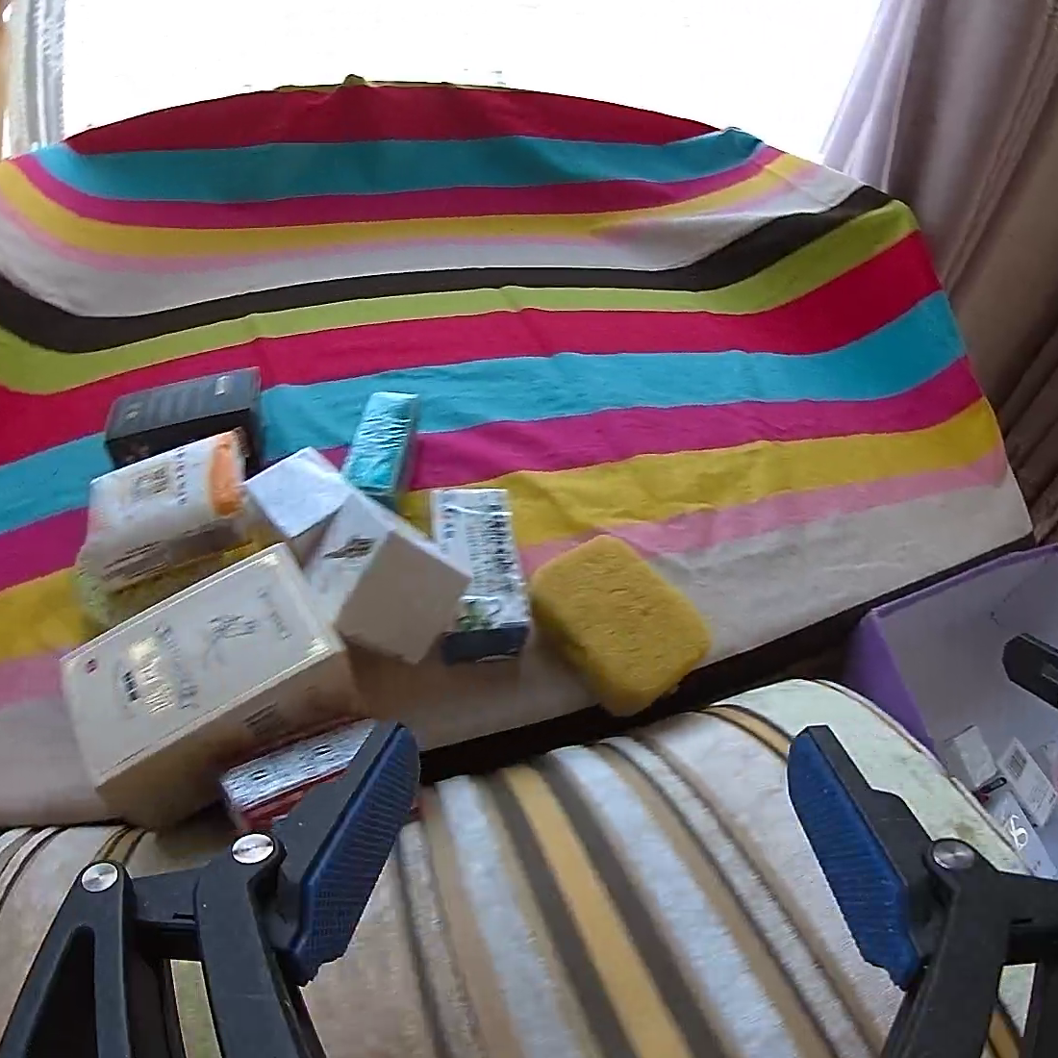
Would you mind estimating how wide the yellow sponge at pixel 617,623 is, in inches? 2.7 inches
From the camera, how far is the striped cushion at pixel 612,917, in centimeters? 13.4 centimeters
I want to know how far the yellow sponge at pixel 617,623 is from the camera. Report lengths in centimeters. 22.1 centimeters
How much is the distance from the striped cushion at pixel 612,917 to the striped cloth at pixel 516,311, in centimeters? 40.1 centimeters
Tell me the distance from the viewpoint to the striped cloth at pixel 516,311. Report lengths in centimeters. 41.0 centimeters
